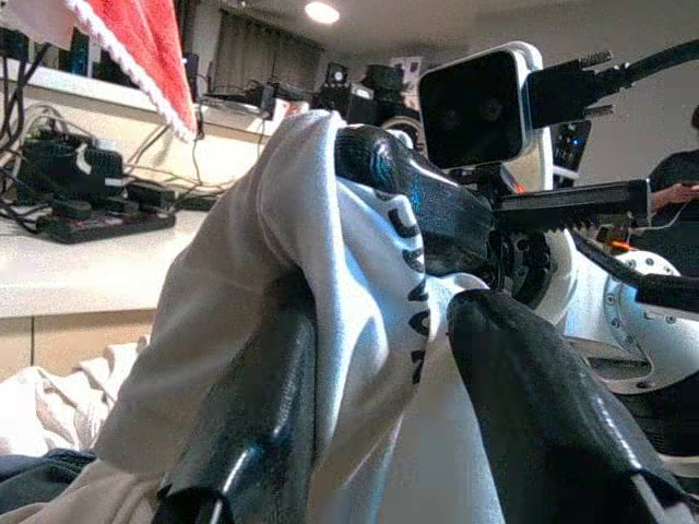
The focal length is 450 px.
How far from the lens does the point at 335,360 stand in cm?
7.5

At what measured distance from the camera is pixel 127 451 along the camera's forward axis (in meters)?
0.120

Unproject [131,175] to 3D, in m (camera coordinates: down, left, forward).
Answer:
(-0.169, 0.440, 0.878)

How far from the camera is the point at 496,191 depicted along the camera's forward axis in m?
0.151

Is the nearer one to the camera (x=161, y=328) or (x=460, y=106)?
(x=161, y=328)

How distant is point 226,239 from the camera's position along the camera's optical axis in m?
0.100

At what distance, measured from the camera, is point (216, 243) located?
0.338 ft

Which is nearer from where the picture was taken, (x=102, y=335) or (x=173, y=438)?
(x=173, y=438)

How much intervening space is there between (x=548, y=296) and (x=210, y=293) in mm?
131

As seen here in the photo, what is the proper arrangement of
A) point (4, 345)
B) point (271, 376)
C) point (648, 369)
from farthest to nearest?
point (4, 345) > point (648, 369) > point (271, 376)

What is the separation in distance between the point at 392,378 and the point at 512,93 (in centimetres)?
11.8

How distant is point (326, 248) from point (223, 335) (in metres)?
0.047

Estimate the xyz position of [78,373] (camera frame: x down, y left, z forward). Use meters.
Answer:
(0.130, 0.315, 0.506)

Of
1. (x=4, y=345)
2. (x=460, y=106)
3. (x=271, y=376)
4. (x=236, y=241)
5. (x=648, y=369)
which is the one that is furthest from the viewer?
(x=4, y=345)

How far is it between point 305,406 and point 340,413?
0.021m

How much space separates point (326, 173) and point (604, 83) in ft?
0.405

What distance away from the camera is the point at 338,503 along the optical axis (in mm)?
94

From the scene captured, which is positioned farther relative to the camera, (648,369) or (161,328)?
(648,369)

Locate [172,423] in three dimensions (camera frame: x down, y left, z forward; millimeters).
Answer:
(43, 48, 116)

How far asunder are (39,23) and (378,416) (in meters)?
0.400

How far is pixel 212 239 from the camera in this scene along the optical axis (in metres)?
0.105

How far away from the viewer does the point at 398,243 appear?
0.281 feet

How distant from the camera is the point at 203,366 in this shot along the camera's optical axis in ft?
0.364
